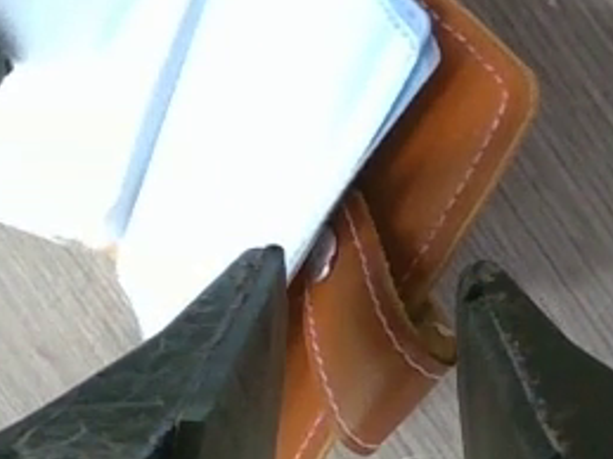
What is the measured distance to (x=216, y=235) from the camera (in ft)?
0.634

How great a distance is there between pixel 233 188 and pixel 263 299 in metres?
0.065

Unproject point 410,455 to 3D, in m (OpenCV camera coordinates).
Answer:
(0.023, 0.048, 0.220)

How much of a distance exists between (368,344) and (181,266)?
64 mm

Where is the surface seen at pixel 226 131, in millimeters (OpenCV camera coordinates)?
(-14, -18, 188)

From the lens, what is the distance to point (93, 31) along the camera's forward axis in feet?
0.615

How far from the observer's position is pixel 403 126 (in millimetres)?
158

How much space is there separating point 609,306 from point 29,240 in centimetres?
14.3

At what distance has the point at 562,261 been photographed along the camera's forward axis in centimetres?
18.5

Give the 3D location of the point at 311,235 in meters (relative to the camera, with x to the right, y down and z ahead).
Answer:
(0.001, 0.001, 0.166)

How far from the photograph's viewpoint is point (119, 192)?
0.208 meters

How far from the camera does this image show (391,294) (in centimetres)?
14.9

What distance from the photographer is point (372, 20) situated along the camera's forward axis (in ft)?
0.522

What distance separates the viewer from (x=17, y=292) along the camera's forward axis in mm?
266

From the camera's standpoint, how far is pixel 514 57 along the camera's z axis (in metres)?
0.159

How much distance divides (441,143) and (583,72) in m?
0.035
